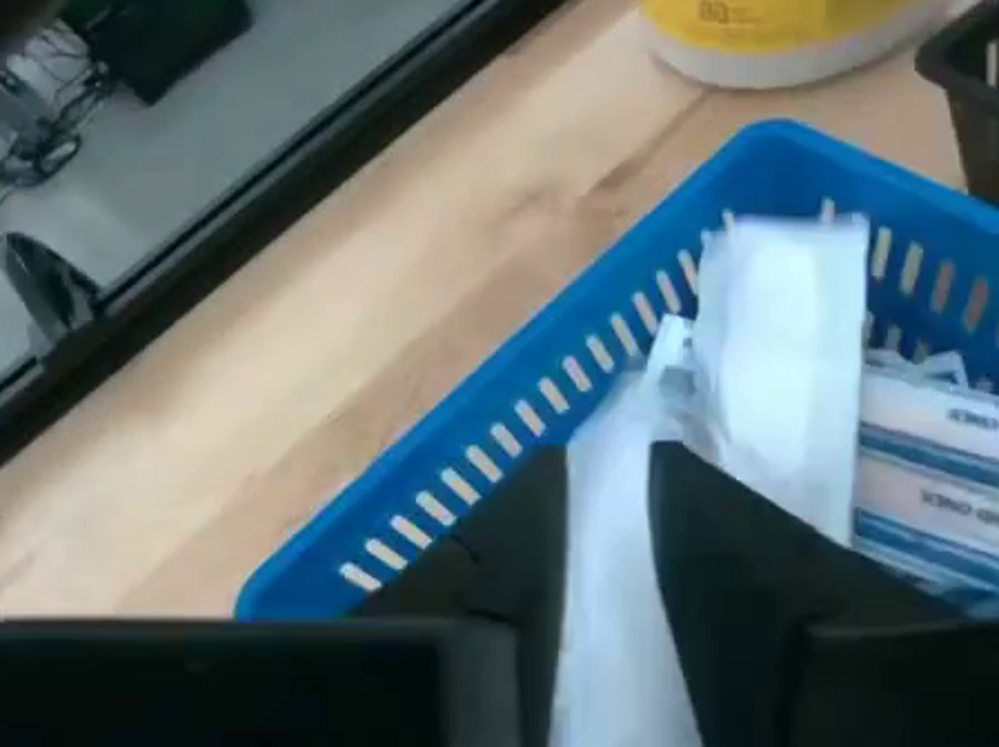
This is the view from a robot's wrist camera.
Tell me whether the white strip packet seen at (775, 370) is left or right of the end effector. right
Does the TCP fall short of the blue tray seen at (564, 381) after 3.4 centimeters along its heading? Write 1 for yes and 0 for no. 1
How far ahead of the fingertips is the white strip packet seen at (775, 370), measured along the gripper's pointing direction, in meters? approximately 0.036 meters
